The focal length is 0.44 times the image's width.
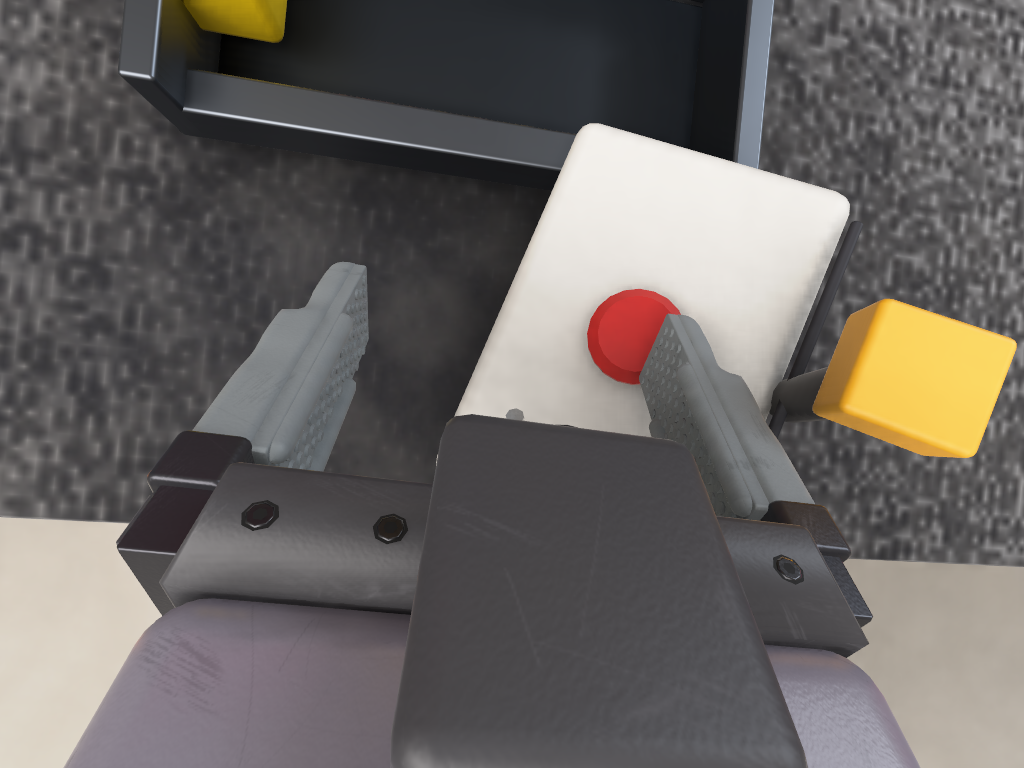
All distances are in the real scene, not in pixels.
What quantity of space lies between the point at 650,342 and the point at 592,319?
0.023 m

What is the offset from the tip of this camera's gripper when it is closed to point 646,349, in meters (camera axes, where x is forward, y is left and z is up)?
(0.013, -0.048, -0.007)

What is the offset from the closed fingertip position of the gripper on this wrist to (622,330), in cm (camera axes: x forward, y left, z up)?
(1.5, -3.9, 0.0)

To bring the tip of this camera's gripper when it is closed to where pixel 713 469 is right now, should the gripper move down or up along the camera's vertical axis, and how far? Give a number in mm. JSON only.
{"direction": "down", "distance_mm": 39}

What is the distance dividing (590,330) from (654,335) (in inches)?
0.91

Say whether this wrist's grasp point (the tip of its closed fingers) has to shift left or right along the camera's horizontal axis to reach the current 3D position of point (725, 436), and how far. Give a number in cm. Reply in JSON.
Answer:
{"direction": "right", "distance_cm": 4.9}

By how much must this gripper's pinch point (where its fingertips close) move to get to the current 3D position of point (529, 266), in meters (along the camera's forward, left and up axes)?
(0.032, -0.006, 0.028)

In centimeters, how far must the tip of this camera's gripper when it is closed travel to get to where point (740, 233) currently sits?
9.4

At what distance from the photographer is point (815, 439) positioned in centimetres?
30.0

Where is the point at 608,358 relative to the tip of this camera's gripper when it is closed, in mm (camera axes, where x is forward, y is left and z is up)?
(15, -34, -10)

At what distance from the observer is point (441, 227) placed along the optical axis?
0.267 m

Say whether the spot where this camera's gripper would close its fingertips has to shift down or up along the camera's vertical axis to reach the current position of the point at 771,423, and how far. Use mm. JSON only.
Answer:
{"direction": "down", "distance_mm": 33}

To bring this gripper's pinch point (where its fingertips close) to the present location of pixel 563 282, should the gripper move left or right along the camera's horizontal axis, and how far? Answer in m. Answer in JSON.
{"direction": "right", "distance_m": 0.019}

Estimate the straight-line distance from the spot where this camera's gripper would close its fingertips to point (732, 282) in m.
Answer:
0.085

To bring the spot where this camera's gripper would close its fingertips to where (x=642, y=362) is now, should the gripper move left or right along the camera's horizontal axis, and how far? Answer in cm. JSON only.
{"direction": "right", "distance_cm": 4.6}

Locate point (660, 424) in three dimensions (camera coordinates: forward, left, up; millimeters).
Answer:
(145, -45, -12)

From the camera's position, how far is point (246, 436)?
0.284 ft

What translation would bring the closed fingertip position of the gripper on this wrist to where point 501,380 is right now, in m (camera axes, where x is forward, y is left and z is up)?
(0.028, 0.005, -0.018)

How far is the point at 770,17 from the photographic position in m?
0.226

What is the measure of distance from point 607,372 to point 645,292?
0.033 m
